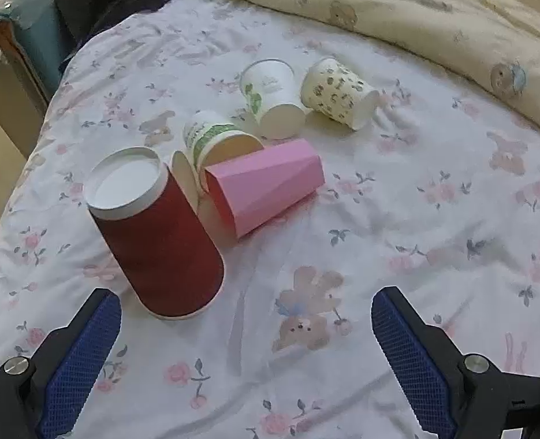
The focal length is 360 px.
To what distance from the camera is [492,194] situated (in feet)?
0.954

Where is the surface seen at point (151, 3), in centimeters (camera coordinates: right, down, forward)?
(-30.9, -57.5, 78.2)

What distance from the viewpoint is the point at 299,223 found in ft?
1.056

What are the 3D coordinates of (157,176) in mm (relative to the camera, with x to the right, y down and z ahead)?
(-70, -26, 213)

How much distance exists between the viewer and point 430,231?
0.290 meters

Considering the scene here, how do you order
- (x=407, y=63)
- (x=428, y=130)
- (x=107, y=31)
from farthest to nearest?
(x=107, y=31) > (x=407, y=63) > (x=428, y=130)

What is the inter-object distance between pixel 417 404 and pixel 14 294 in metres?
0.386

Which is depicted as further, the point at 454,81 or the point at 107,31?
the point at 107,31

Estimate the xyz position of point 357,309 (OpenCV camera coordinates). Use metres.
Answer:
(0.067, 0.069, 0.261)

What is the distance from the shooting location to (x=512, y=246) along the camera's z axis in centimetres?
25.7

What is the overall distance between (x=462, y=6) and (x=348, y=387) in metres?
0.532

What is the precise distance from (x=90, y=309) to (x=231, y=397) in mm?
171

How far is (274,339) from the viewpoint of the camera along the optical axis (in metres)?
0.257

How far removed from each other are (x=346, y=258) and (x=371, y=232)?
3.4cm

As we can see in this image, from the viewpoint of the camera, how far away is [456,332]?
231 mm

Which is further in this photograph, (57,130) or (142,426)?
(57,130)

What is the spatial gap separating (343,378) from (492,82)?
36.8 cm

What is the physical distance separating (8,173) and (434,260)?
5.493ft

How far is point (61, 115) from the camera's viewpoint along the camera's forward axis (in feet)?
1.612

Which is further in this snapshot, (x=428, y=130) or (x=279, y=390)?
(x=428, y=130)

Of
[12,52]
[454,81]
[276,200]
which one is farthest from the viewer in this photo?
[12,52]

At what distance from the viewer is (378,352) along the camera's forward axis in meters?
0.236

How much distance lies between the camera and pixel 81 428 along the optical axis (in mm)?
214
